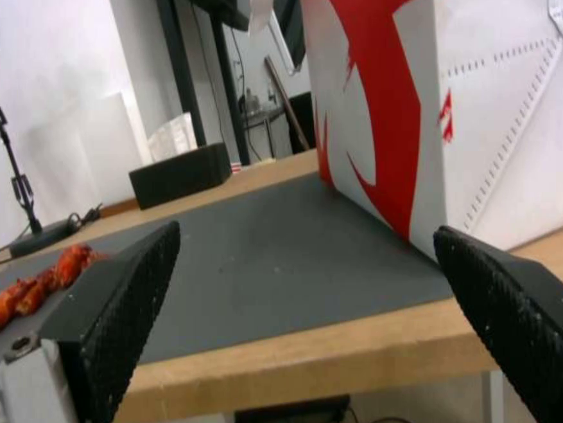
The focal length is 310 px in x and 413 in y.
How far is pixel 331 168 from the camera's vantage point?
384 millimetres

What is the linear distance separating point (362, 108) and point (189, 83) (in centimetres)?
81.6

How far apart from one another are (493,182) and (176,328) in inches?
9.57

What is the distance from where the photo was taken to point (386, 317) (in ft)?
0.619

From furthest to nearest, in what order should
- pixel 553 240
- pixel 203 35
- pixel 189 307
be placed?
pixel 203 35, pixel 189 307, pixel 553 240

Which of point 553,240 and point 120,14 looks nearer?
point 553,240

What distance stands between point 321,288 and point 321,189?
0.255m

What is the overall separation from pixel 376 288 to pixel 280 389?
85 millimetres

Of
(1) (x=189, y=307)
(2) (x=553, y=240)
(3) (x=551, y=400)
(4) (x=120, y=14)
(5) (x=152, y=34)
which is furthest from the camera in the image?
(5) (x=152, y=34)

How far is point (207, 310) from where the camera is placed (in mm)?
266

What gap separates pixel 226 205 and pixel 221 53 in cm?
98.2

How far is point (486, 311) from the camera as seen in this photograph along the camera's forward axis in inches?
3.74

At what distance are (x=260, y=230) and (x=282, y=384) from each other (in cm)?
23.5

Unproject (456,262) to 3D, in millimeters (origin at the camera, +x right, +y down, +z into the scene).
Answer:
(62, 14, 110)

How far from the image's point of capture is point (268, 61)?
264.7cm

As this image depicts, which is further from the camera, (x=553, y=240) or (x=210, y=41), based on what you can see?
(x=210, y=41)

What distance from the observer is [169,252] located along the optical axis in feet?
0.368

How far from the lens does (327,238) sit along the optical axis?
0.323 metres

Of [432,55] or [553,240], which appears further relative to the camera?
[553,240]

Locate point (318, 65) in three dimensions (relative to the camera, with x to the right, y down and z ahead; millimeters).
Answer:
(39, -114, 327)

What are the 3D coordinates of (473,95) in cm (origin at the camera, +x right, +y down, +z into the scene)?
(11.1, -5.0, 18.0)

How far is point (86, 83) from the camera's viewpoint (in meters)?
0.855

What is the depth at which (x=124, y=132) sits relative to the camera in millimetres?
825
